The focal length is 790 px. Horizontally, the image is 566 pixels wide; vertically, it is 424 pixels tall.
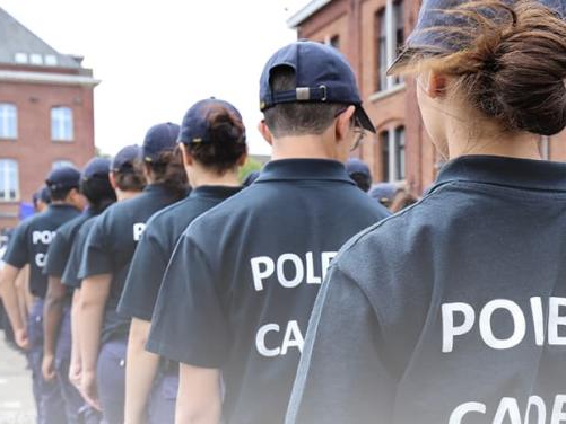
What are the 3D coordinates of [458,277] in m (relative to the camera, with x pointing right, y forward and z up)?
(0.27, 1.21, -0.10)

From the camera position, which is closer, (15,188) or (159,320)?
(159,320)

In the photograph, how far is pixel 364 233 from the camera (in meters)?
1.22

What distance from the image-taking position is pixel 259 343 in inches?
86.9

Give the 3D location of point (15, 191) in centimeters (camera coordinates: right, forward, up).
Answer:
(-1493, 4396, 117)

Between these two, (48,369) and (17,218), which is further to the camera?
(17,218)

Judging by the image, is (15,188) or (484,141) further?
(15,188)

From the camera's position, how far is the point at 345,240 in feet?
7.41

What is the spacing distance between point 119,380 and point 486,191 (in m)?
2.77

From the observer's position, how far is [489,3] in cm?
127

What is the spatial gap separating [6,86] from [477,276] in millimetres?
45556

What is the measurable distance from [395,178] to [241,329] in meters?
21.5

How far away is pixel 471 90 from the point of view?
1.26m

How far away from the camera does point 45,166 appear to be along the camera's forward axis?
44.7 meters

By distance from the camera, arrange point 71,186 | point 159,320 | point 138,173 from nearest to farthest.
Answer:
point 159,320 < point 138,173 < point 71,186

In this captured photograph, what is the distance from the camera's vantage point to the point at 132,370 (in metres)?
2.76

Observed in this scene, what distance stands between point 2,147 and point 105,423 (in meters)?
43.1

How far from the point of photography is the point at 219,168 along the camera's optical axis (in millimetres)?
2899

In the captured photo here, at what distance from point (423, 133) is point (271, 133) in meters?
20.2

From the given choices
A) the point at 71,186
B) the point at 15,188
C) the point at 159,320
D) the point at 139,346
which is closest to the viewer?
the point at 159,320

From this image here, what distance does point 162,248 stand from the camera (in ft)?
9.21

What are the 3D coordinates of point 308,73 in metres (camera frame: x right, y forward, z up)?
(0.07, 2.21, 0.39)

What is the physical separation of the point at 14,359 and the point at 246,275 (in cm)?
1071
